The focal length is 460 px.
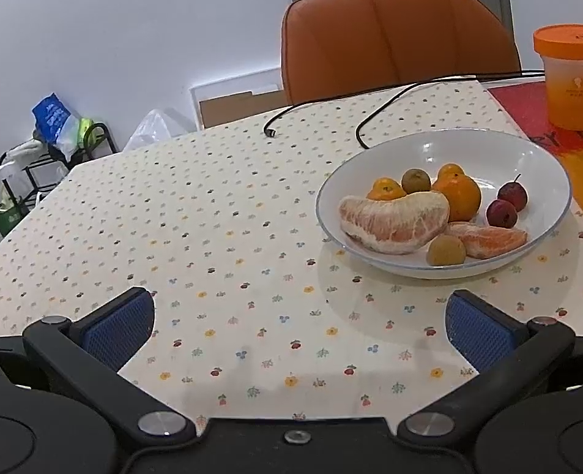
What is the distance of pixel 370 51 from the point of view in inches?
30.80

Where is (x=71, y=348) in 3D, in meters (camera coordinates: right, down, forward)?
(-0.041, 0.022, 0.078)

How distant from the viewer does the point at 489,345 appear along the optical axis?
102mm

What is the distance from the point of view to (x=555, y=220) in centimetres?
26.9

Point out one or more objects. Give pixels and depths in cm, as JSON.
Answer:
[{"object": "orange-lidded cup", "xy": [576, 77], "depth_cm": 39.8}, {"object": "bench", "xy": [224, 207], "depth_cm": 48.3}, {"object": "orange chair", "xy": [396, 34], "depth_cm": 78.9}]

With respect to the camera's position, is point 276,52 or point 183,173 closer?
point 183,173

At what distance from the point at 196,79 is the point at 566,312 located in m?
1.837

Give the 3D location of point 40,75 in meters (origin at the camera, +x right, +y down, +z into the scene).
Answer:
(-1.215, -0.741, 1.856)

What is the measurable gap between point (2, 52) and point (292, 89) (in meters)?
1.911

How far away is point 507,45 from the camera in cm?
74.3

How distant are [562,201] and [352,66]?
559mm

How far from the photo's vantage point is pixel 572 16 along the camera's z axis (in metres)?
1.057

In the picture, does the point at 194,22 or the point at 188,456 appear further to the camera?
the point at 194,22

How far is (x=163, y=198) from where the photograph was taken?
0.546m

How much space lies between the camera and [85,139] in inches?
73.12

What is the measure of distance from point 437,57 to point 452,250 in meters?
0.624

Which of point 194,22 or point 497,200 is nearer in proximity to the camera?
point 497,200

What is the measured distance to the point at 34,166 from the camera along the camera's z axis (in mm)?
2016
